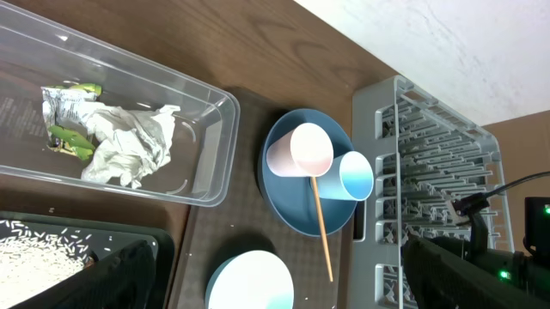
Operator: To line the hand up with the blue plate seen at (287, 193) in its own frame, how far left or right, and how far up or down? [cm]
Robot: right: 1.7; down: 18.6
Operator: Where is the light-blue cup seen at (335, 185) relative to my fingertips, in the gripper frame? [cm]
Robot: right: 8.8; down: 15.5; forward: 28.8
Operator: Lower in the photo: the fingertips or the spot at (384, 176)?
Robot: The fingertips
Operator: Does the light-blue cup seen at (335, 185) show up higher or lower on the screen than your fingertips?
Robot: Higher
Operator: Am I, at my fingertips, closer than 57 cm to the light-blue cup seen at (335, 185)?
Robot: Yes
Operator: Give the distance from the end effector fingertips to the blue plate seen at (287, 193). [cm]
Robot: 36.4
